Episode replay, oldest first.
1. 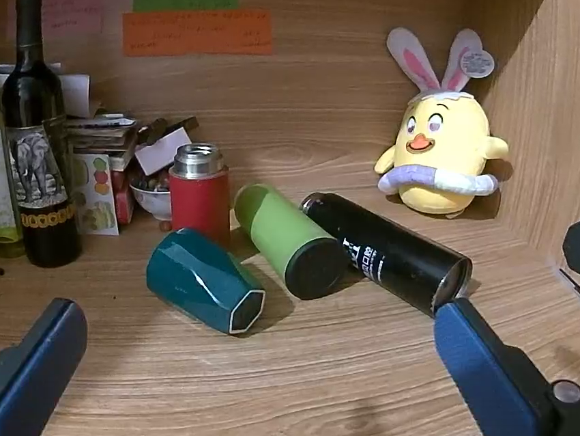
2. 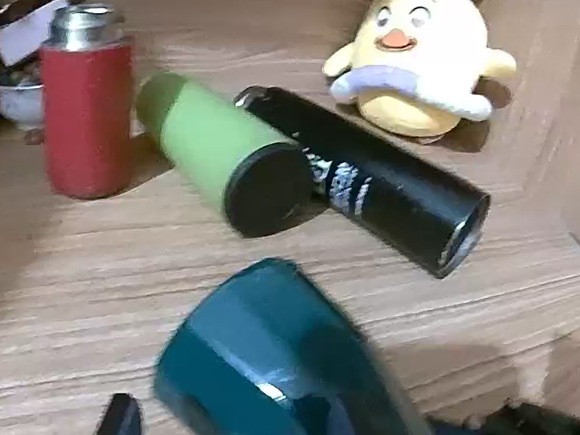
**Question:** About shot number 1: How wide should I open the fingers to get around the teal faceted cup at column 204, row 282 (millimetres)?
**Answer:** Looks like 64 millimetres.

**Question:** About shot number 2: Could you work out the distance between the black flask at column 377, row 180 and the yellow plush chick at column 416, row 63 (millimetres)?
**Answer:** Just about 207 millimetres.

